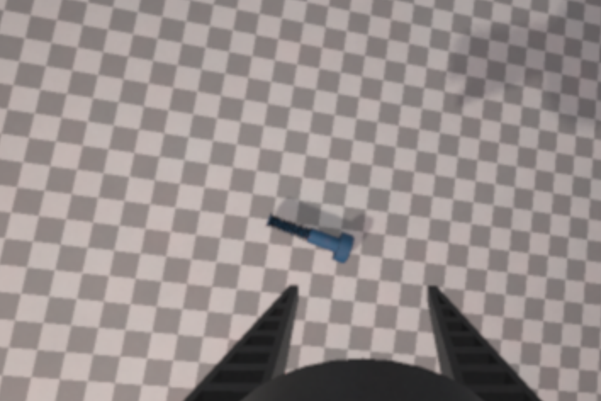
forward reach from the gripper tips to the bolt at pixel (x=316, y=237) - 0.073 meters
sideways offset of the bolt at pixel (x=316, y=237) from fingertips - Left by 0.023 meters
